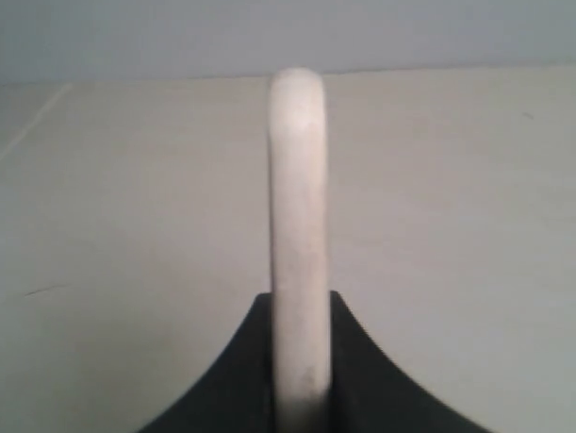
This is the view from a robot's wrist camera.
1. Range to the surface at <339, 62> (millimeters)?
503 millimeters
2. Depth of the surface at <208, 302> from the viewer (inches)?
15.7 inches
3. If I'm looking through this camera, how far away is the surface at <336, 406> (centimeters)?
8.5 centimeters
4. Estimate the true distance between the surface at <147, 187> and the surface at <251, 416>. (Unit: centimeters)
51.2 centimeters
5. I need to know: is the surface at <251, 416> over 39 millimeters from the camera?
yes
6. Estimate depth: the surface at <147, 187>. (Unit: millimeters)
551 millimeters
